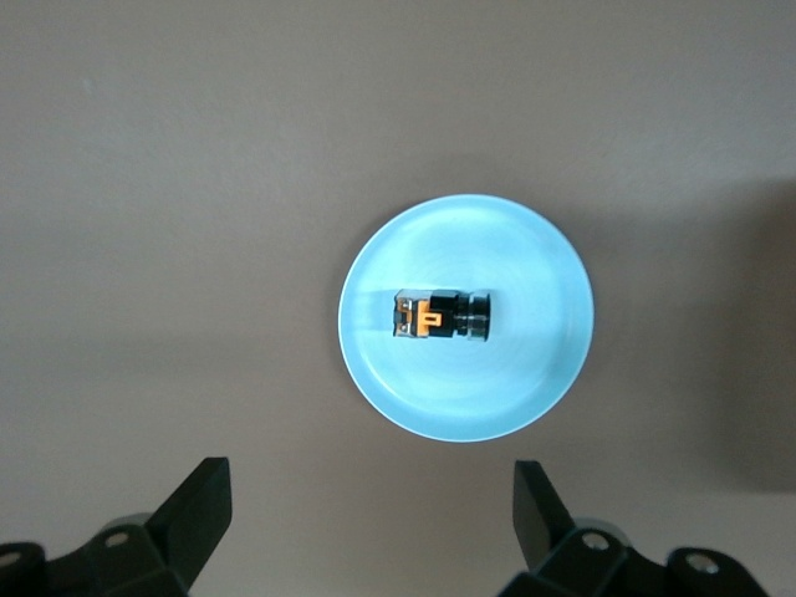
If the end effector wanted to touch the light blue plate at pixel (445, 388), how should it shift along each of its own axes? right by 0.044 m, down by 0.023 m, forward by 0.212 m
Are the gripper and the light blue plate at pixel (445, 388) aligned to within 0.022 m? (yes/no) no
